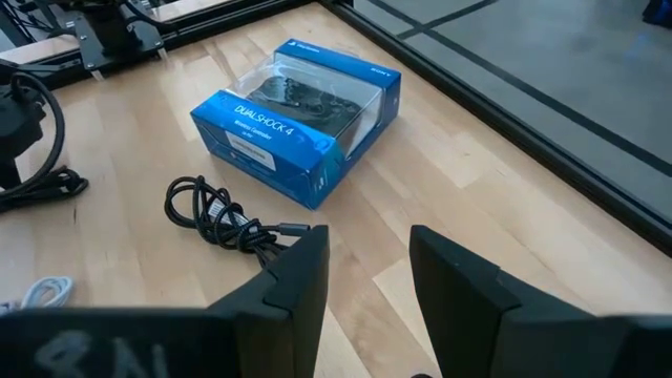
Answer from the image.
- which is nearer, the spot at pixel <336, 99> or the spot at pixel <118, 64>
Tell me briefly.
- It's the spot at pixel <336, 99>.
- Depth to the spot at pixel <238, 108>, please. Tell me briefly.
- It's roughly 38.3cm from the lens.
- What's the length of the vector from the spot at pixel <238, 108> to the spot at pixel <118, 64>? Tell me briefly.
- Around 33.5cm.
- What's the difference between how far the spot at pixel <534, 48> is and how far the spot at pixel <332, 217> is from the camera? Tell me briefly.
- Looks like 197.6cm.
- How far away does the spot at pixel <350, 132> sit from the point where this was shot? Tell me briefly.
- 37.2cm.
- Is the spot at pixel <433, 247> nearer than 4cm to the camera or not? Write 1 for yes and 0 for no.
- 0
